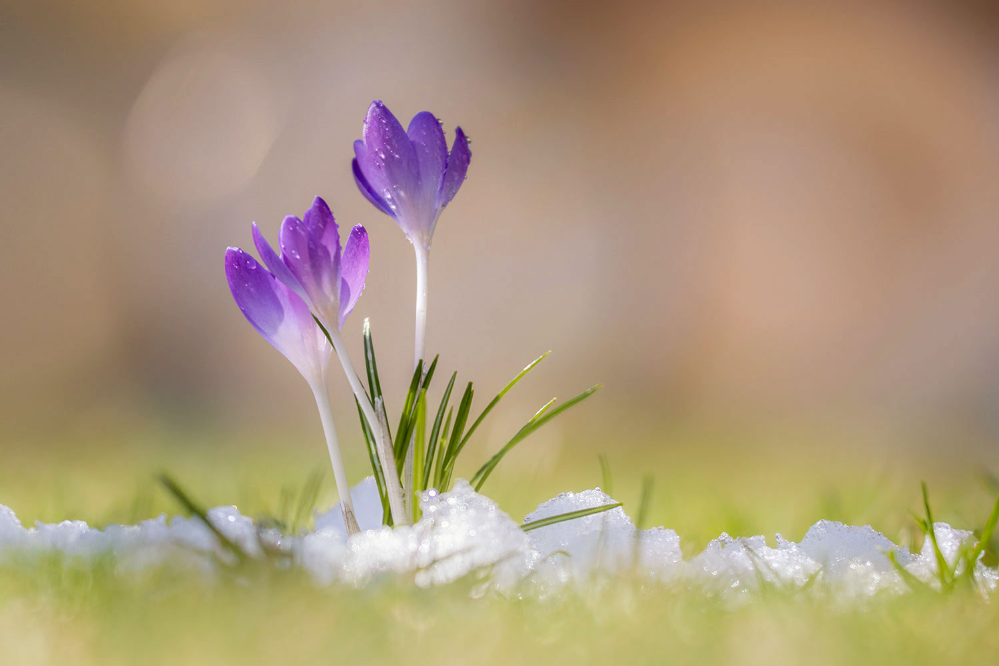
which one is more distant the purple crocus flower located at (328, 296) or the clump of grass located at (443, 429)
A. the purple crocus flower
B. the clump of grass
B. the clump of grass
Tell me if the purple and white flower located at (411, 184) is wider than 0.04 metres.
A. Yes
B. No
B. No
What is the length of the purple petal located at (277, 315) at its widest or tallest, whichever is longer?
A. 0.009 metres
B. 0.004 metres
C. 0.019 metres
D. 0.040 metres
D. 0.040 metres
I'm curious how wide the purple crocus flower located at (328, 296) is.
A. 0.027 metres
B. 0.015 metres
A. 0.027 metres
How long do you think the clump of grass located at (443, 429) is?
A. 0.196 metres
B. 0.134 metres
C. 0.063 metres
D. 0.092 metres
C. 0.063 metres
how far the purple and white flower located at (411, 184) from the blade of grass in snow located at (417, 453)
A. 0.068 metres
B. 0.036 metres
A. 0.068 metres
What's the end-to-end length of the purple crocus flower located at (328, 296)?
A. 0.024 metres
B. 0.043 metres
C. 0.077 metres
C. 0.077 metres
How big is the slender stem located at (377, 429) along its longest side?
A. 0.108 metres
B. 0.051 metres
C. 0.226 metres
B. 0.051 metres
